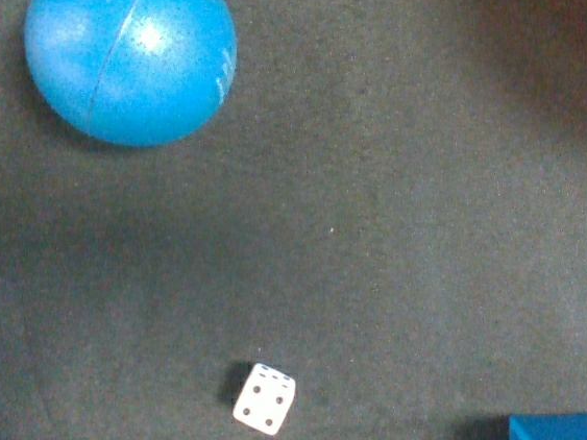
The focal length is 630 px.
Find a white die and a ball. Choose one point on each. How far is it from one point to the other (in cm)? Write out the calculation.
White die: at (267, 397), depth ~ 21.7 cm
Ball: at (129, 41), depth ~ 17.3 cm
Gap in the image plane ~ 11.6 cm
Depth gap = 21.7 - 17.3 = 4.4 cm
Distance = sqrt(gap in the image plane**2 + depth gap**2) = sqrt(11.6**2 + 4.4**2) = 12.4 cm
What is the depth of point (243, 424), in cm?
23.2
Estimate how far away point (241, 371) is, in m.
0.232
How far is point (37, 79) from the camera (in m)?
0.185
